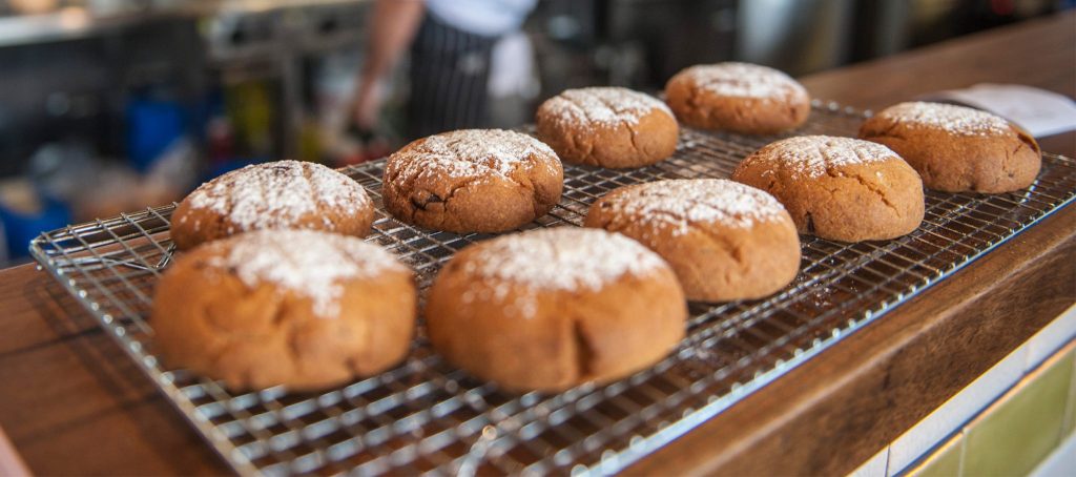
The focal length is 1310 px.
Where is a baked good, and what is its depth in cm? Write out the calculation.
Pixel: (284, 310)
Edges: (152, 312), (415, 306)
Span in pixels = √((415 − 152)² + (312 − 306)²) = 263 px
Real span ≈ 9.0 cm
Depth = focal length × real span / span in pixels = 1310 × 9.0 / 263 = 44.8 cm
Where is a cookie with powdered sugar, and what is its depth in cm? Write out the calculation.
Pixel: (555, 308)
Edges: (423, 312), (684, 304)
Span in pixels = √((684 − 423)² + (312 − 304)²) = 261 px
Real span ≈ 9.0 cm
Depth = focal length × real span / span in pixels = 1310 × 9.0 / 261 = 45.2 cm
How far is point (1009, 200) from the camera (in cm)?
63.6
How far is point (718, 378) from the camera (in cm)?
46.0
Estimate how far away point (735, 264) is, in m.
0.508
